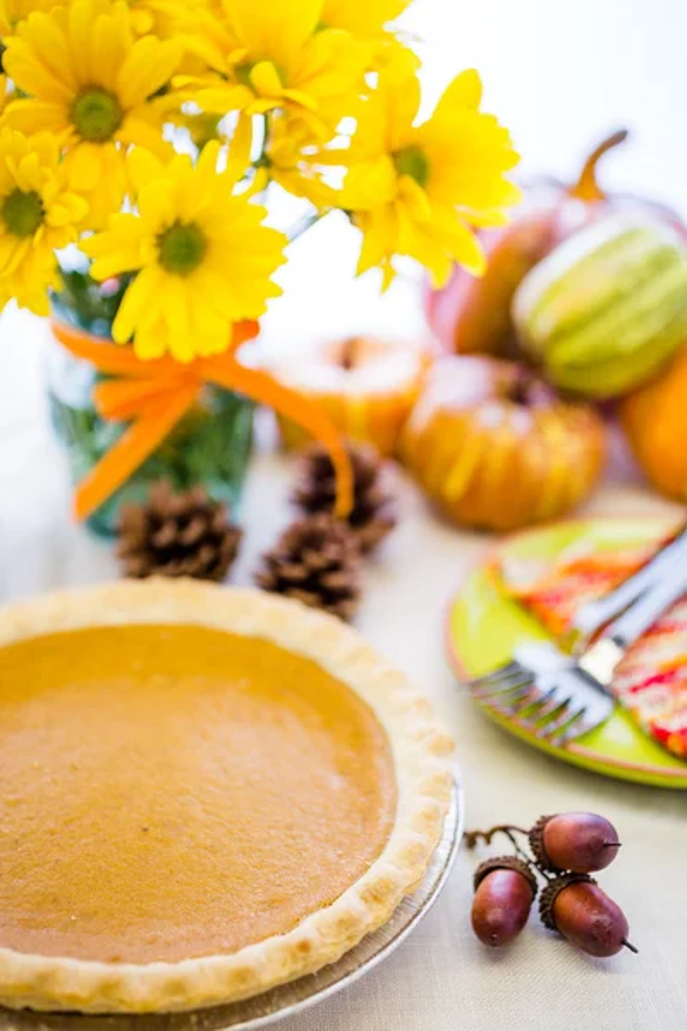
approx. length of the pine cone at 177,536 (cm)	5
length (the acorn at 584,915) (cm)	4
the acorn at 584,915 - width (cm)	2
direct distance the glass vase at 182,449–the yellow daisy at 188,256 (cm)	17
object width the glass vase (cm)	10
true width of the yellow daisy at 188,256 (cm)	7
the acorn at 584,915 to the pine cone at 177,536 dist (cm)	24
